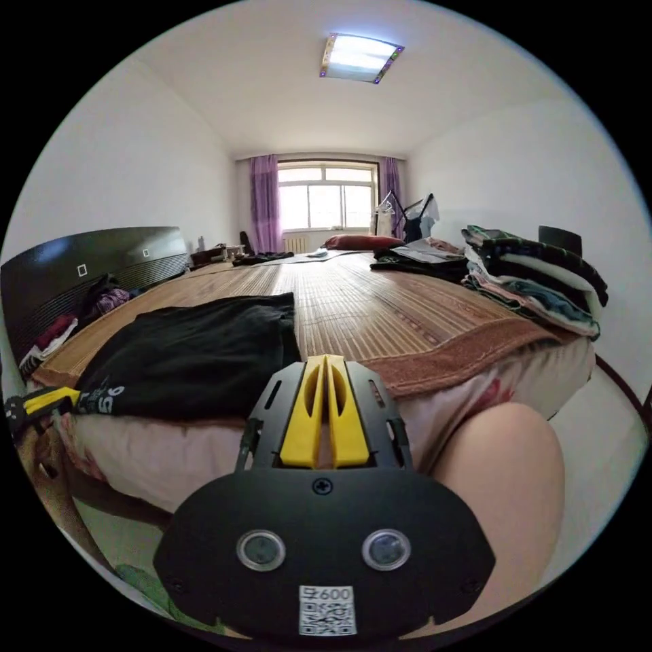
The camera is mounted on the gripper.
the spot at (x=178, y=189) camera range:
5.7 feet.
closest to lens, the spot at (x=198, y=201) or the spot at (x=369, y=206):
The spot at (x=198, y=201).
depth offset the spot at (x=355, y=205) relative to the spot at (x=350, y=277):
12.5 feet.
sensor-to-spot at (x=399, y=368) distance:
0.7 feet.
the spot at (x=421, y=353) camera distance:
0.8 feet.
